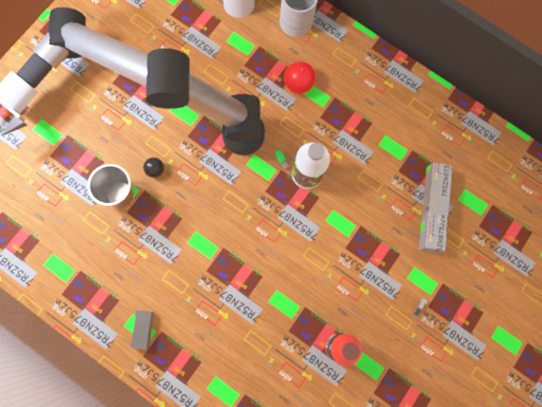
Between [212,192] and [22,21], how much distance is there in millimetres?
1298

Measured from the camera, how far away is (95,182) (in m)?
1.04

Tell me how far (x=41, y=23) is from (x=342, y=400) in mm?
1029

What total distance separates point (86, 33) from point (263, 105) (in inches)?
15.06

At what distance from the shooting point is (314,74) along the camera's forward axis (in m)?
1.13

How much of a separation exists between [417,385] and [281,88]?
67.9 centimetres

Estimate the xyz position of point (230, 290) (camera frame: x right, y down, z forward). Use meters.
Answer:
(-0.081, 0.176, 1.074)

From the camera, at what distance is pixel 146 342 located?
3.343ft

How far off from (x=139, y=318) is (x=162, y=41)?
0.60 metres

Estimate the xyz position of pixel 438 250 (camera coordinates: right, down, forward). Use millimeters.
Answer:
(338, 95, 1070)

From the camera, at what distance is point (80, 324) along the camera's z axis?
105.0 centimetres

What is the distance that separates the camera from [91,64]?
45.82 inches

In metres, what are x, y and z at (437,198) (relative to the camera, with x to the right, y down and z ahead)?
(0.341, -0.010, 1.084)

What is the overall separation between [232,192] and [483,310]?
573mm

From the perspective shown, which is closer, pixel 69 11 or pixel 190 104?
pixel 190 104

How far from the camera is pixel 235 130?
1.01m

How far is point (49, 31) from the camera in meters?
1.04

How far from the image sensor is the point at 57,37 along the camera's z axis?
1.03 m

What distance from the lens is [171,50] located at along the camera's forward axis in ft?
2.76
